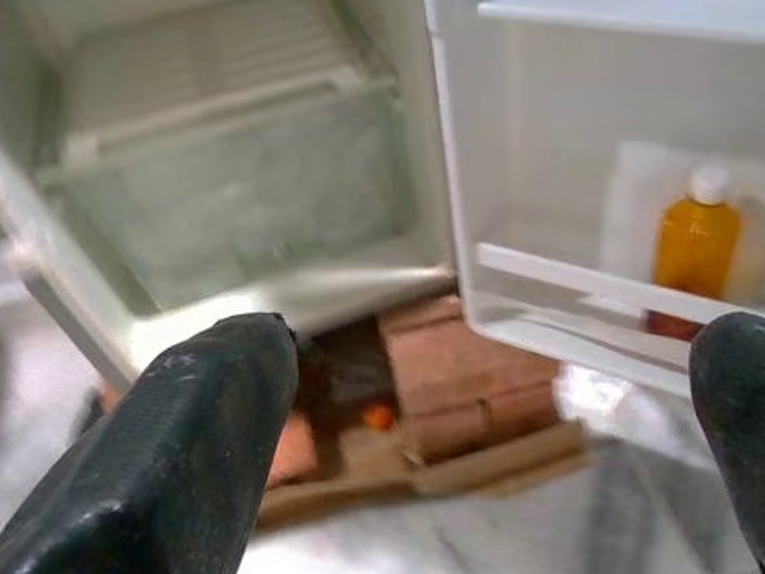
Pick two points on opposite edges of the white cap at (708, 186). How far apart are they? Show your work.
Physical size ≈ 3.1 cm
Endpoints: (703, 204), (714, 167)
Size in the image = √((714 - 703)² + (204 - 167)²) = 39 px
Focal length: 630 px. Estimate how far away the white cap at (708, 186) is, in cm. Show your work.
Distance = focal length × physical size / size in the image = 630 × 3.1 / 39 = 50.1 cm
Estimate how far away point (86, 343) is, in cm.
68.1
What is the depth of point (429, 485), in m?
0.854
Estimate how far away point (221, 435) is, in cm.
7.1
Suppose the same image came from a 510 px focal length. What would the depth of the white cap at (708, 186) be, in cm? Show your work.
Distance = focal length × physical size / size in the image = 510 × 3.1 / 39 = 40.5 cm
